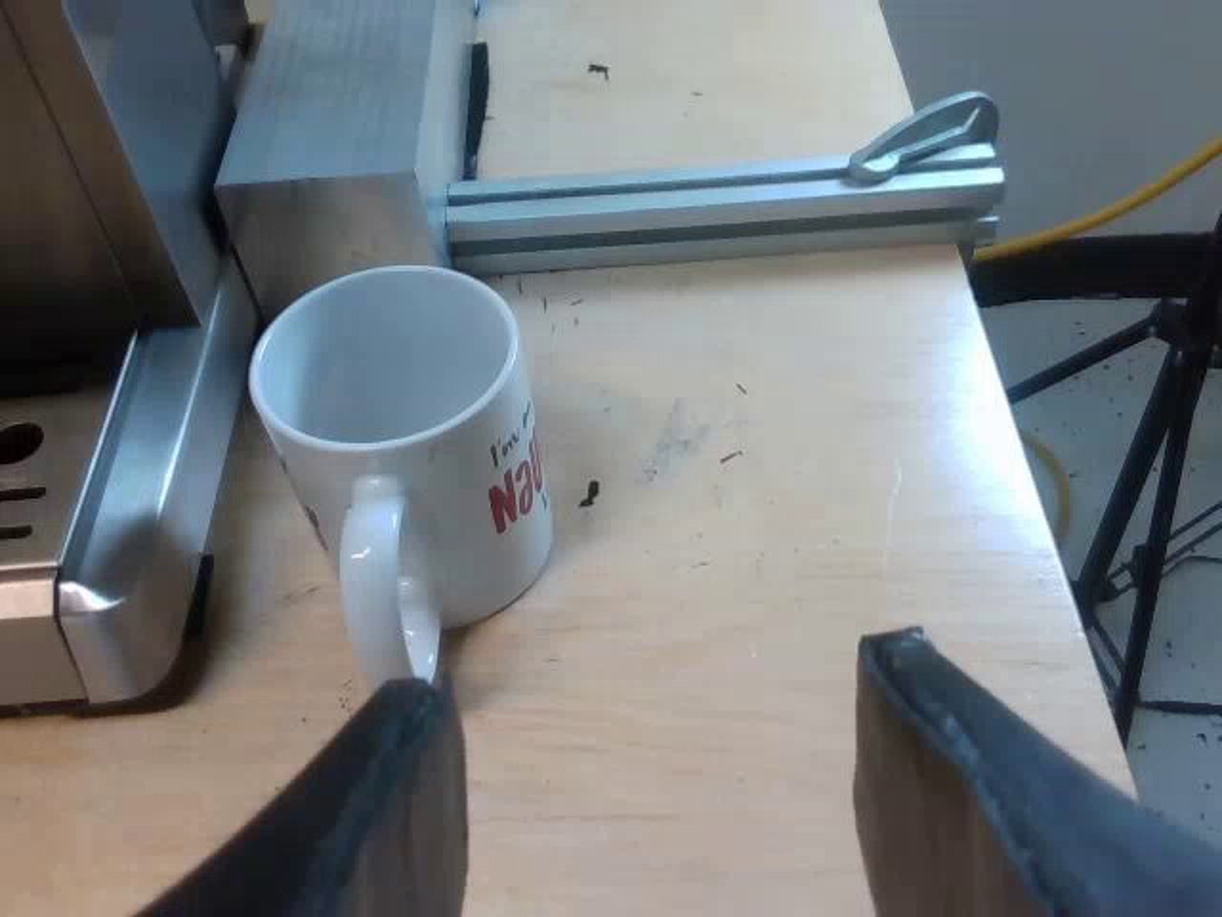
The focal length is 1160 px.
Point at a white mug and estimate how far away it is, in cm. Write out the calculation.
Position in the image: (388, 381)
Edges: (350, 276), (486, 614)
Size in the image = √((486 - 350)² + (614 - 276)²) = 364 px
Real size ≈ 12.0 cm
Depth = focal length × real size / size in the image = 1160 × 12.0 / 364 = 38.2 cm
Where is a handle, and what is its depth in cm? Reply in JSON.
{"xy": [392, 619], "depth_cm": 32.2}
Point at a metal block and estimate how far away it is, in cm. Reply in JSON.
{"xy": [340, 163], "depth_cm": 44.5}
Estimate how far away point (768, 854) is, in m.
0.340
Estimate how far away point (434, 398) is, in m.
0.415
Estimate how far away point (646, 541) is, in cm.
41.8
